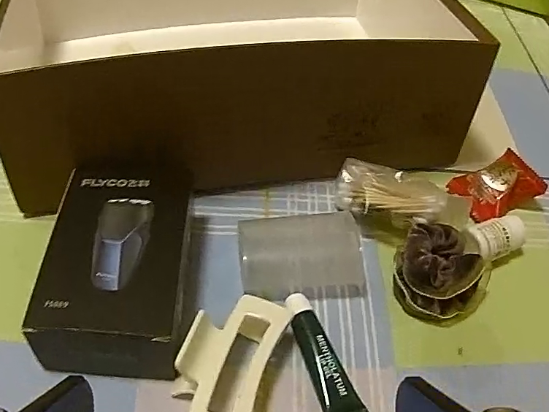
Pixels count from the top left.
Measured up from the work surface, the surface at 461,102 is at 2.5 inches.
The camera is 10.8 inches above the work surface.
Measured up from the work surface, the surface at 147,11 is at 1.1 inches.
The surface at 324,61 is 4.0 inches above the work surface.
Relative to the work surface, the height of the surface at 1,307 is 0.0 inches.
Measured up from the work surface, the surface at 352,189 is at 1.0 inches.
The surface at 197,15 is 0.6 inches above the work surface.
